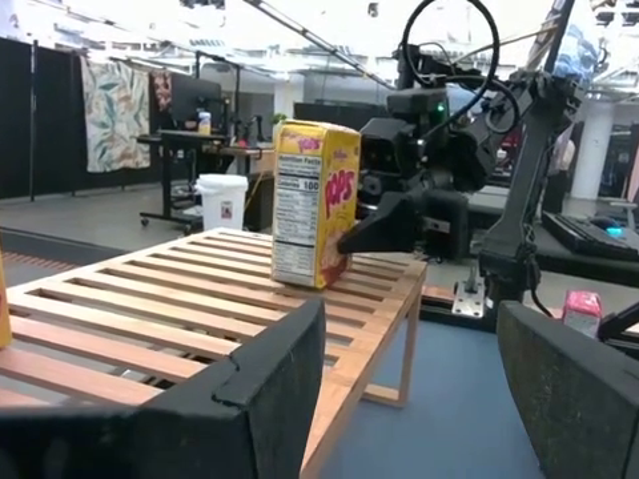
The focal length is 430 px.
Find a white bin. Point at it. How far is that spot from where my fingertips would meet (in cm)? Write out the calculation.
Where the fingertips would meet: at (413, 319), depth ≈ 11.0 cm
White bin: at (220, 188), depth ≈ 373.5 cm
Forward = object depth − fingertip depth = 373.5 − 11.0 = 362.5 cm
Right of the fingertips ≈ -134.1 cm
Down from the fingertips ≈ -49.9 cm
Distance = √(forward² + right² + down²) = √(362.5² + (-134.1)² + (-49.9)²) = 389.7 cm
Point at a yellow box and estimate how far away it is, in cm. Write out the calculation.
Position in the image: (318, 147)
Edges: (307, 284), (320, 122)
Size in the image = √((320 − 307)² + (284 − 122)²) = 163 px
True size ≈ 12.3 cm
Depth = focal length × true size ÷ size in the image = 430 × 12.3 ÷ 163 = 32.4 cm
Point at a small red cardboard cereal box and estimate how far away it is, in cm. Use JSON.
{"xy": [581, 308], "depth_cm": 50.6}
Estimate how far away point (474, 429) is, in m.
0.460
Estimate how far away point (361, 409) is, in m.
0.474
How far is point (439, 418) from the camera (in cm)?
47.2
